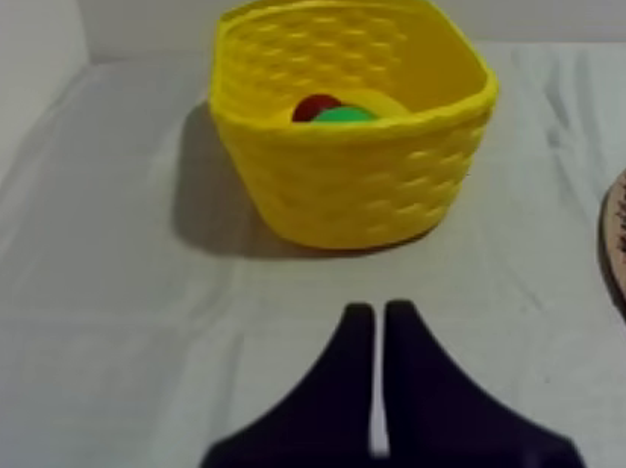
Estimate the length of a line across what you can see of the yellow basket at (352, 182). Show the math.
True size ~ 17.1 cm
Edges: (212, 108), (482, 132)
Size in the image = sqrt((482 - 212)**2 + (132 - 108)**2) = 271 px
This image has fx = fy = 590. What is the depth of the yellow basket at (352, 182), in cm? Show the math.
Distance = focal length * true size / size in the image = 590 * 17.1 / 271 = 37.2 cm
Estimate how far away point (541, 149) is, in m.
0.49
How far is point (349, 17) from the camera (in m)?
0.52
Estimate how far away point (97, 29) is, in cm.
66.2
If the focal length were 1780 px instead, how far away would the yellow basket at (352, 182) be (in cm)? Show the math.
Distance = focal length * true size / size in the image = 1780 * 17.1 / 271 = 112.3 cm
